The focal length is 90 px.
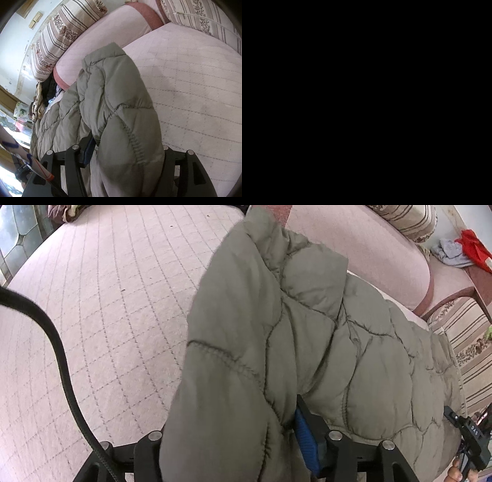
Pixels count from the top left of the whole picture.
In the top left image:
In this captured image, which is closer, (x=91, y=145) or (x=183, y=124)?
(x=91, y=145)

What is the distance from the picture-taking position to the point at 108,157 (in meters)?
0.074

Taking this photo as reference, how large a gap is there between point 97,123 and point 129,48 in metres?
0.421

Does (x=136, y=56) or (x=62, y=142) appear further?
(x=136, y=56)

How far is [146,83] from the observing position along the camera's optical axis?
229 mm

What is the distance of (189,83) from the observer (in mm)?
159

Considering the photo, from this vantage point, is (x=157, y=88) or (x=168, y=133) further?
(x=157, y=88)

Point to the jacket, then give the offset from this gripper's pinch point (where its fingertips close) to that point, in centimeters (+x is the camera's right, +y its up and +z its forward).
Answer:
(115, 94), offset (-0.6, 4.8, -3.3)

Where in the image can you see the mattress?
[189, 79]

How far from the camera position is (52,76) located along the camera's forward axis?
620mm

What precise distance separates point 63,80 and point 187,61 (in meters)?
0.674

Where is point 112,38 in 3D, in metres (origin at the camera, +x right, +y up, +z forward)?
(-0.035, 0.349, 0.405)

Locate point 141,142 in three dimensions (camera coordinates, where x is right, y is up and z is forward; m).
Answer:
(0.018, -0.030, 0.070)

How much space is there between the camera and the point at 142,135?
0.073 m

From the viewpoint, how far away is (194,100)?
5.46 inches

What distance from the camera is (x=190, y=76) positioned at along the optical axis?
0.161 m

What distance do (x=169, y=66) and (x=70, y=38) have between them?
569mm

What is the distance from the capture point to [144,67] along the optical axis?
0.263 meters

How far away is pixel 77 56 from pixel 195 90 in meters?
0.569
